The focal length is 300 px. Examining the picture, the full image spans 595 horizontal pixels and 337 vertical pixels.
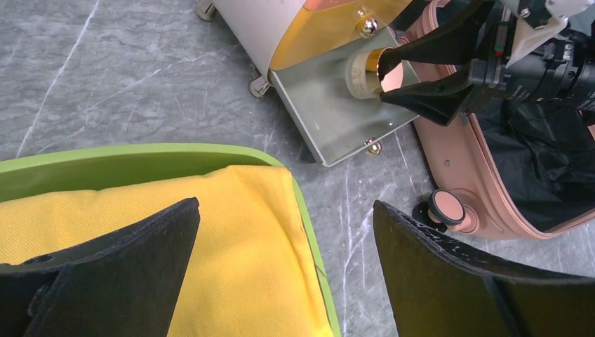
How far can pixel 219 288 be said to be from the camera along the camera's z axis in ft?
0.781

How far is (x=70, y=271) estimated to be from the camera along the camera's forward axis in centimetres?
6.6

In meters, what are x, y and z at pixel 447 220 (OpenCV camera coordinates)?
(0.205, 0.069, 0.410)

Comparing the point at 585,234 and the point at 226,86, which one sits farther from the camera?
the point at 585,234

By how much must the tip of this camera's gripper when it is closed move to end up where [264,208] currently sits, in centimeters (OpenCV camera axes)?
(-2.2, 1.7, 12.3)

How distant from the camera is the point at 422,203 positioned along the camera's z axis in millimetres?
458

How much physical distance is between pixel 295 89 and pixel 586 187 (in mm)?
616

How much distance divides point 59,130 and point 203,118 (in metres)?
0.141

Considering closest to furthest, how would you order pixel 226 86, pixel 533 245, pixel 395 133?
pixel 226 86, pixel 395 133, pixel 533 245

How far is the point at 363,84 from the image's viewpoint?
355mm

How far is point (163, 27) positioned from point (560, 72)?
418 millimetres

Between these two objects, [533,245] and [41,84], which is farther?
[533,245]

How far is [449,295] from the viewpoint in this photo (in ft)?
0.248

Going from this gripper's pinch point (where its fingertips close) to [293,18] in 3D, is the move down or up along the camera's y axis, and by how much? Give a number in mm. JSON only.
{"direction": "up", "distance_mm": 142}

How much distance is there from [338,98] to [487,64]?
21.0 centimetres

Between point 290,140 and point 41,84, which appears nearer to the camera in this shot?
point 41,84

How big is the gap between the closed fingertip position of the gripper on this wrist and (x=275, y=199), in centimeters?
11.7

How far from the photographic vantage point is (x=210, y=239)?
24.7 centimetres

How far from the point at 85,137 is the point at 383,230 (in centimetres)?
30.7

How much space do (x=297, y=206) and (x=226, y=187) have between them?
0.065m

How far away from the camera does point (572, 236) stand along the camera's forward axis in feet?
2.100

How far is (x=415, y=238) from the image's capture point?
0.316 feet

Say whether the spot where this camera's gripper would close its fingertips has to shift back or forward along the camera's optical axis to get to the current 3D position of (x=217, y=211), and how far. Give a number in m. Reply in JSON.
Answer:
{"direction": "forward", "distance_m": 0.106}

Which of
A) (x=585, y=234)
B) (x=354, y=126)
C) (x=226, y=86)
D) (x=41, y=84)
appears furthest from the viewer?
(x=585, y=234)

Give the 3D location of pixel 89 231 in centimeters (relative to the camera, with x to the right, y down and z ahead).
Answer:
(-14.1, 4.1, 20.4)

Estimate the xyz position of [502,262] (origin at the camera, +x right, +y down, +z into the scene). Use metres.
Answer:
(0.052, 0.024, 0.076)

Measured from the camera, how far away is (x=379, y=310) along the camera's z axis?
38.5cm
